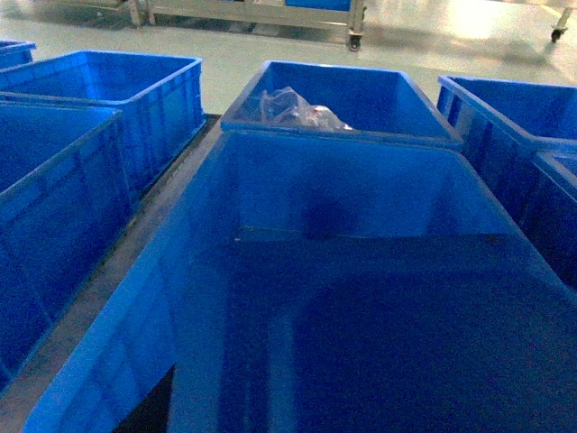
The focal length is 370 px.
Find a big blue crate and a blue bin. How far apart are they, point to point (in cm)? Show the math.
Big blue crate: pixel (398, 99), depth ≈ 86.2 cm
Blue bin: pixel (65, 203), depth ≈ 41.6 cm
Offset across the image ≈ 57.3 cm
Depth offset = 86.2 - 41.6 = 44.6 cm
Total distance = √(offset across the image² + depth offset²) = √(57.3² + 44.6²) = 72.6 cm
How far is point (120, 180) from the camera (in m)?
0.544
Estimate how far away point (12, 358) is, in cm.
34.7
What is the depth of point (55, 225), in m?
0.402
